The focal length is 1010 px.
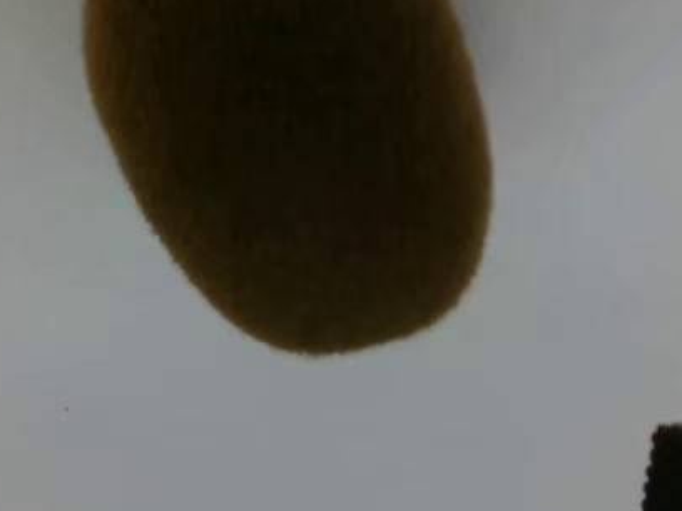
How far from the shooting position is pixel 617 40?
0.184 meters

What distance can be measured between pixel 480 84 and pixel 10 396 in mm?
113

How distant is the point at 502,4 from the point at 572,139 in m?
0.033

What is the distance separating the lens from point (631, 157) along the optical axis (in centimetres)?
20.1

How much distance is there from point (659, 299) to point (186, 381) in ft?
0.337

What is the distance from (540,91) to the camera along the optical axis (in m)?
0.189

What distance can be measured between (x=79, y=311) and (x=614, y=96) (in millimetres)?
109

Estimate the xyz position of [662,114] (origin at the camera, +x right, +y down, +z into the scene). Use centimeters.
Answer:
(6.0, -2.7, 19.6)

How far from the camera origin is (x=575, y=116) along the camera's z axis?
0.193 meters

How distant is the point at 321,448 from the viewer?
0.228m

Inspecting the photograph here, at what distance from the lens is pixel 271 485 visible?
0.233m

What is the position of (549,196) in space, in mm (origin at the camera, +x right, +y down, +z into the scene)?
(41, -12, 204)

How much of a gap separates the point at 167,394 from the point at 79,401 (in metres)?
0.018

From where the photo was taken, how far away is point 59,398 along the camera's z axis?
0.684 ft

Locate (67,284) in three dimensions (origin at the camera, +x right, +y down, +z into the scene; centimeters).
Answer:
(-5.2, 0.6, 19.1)

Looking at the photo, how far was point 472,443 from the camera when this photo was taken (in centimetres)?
24.2

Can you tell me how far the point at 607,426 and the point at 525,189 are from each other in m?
0.075

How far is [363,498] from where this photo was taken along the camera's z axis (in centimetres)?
24.0
